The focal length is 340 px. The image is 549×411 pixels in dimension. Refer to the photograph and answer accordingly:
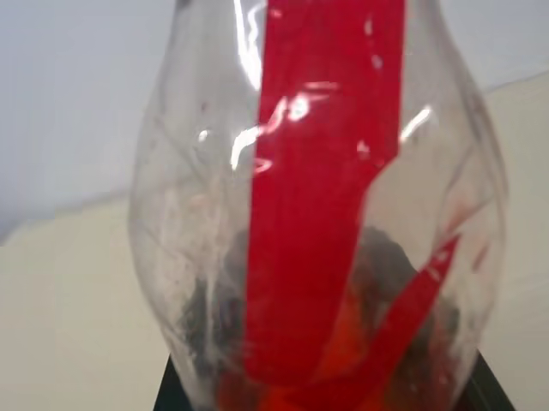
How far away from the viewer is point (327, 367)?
52 mm

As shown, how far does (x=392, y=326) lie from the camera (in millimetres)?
62

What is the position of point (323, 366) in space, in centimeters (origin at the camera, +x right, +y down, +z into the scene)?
(0.8, 2.5, 5.2)

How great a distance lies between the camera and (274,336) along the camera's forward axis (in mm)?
57

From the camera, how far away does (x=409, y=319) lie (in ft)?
0.214

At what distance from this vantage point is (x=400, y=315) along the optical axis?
66mm

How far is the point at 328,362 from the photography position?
5.3 centimetres

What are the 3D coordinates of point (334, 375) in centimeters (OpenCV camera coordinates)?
(0.9, 2.6, 5.1)

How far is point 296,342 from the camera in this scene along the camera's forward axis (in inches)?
2.22

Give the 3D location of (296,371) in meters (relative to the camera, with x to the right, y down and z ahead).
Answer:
(0.003, 0.025, 0.052)

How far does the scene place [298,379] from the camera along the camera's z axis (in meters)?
0.051

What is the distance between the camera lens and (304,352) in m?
0.055
